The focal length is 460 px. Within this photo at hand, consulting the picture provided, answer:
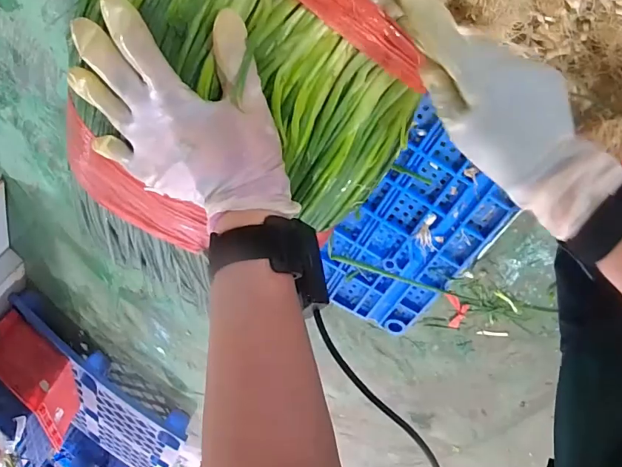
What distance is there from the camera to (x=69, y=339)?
190.8 centimetres

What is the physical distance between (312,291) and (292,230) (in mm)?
49

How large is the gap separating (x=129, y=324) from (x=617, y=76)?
5.645ft

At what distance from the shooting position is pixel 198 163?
0.284 meters

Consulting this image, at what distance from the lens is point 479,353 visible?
41.76 inches

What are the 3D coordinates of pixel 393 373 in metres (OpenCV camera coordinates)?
(0.206, 0.380, 1.185)

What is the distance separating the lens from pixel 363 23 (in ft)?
0.918

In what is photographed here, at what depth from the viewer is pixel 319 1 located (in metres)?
0.270

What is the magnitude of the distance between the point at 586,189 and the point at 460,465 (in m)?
1.433

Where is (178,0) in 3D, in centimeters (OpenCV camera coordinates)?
(-9.6, -14.2, 26.1)

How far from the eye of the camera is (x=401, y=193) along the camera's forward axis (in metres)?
0.537

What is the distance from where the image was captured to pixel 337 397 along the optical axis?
1.404 meters

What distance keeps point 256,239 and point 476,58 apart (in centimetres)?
17.5

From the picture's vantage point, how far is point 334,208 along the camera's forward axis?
38.8 cm

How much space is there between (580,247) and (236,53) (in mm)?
247

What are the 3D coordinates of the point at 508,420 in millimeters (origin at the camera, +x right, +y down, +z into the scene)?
(535, 569, 1166)

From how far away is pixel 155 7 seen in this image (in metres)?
0.263

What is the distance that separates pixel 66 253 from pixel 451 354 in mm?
1265
